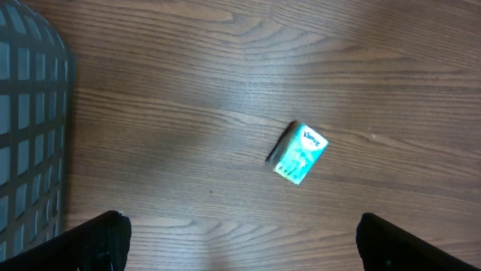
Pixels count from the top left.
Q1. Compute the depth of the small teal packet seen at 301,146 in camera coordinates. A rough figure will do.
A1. 32 cm

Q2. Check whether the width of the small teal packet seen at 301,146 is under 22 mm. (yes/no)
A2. No

